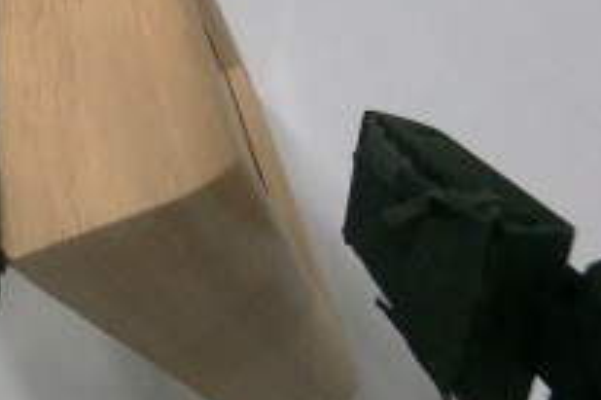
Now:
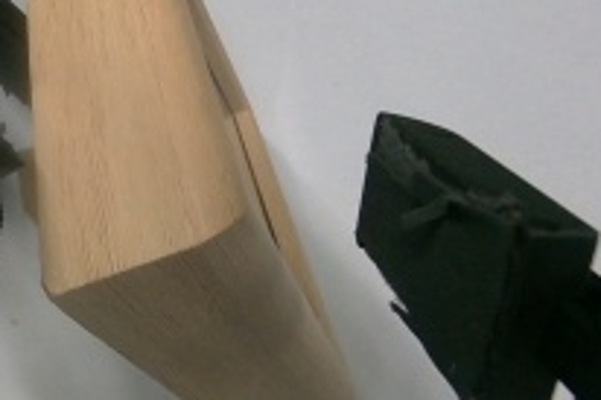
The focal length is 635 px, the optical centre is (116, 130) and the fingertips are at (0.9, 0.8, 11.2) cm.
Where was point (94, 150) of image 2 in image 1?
[63, 93]
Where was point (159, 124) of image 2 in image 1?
[137, 61]
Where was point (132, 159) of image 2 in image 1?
[106, 101]
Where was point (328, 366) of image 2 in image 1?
[327, 336]
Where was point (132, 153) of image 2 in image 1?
[106, 94]
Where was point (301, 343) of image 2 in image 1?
[297, 310]
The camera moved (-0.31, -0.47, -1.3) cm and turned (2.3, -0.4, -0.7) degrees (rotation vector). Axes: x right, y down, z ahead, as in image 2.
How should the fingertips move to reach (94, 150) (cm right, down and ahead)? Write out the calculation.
Match in image 1: (63, 93)
Lens distortion: small
With the camera's turn undone = (63, 93) rotated by (-2.3, 0.4, 0.7) degrees = (68, 118)
Disparity in y = 118 - 150 = -32 px
Pixels from centre = 118 - 130 = -12 px
Depth = (focal length * move down - pixels from centre * move ahead) / disparity = (635 * (-0.47) - (-12) * (-1.3)) / (-32) = (-298.45 - 15.6) / (-32) = -314.05 / (-32) = 9.8 cm
Right of the camera = (x - centre x) * depth / focal length = (94 - 116) * 9.8 / 635 = -0.3 cm
Down from the camera = (y - centre y) * depth / focal length = (150 - 130) * 9.8 / 635 = 0.3 cm
From the fingertips = (right, down, depth) - fingertips = (-0.3, 0.3, 9.8) - (0.9, 0.8, 11.2) = (-1.2, -0.5, -1.4) cm
Between the fingers? yes
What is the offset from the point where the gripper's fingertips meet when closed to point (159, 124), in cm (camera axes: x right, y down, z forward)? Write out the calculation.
Match in image 1: (137, 61)
Lens distortion: small
With the camera's turn undone = (137, 61) rotated by (-2.3, 0.4, 0.7) degrees = (142, 87)
Disparity in y = 87 - 124 = -37 px
Pixels from centre = 87 - 130 = -43 px
Depth = (focal length * move down - pixels from centre * move ahead) / disparity = (635 * (-0.47) - (-43) * (-1.3)) / (-37) = (-298.45 - 55.9) / (-37) = -354.35 / (-37) = 9.6 cm
Right of the camera = (x - centre x) * depth / focal length = (159 - 116) * 9.6 / 635 = 0.7 cm
Down from the camera = (y - centre y) * depth / focal length = (124 - 130) * 9.6 / 635 = -0.1 cm
From the fingertips = (right, down, depth) - fingertips = (0.7, -0.1, 9.6) - (0.9, 0.8, 11.2) = (-0.2, -0.9, -1.6) cm
Between the fingers? maybe
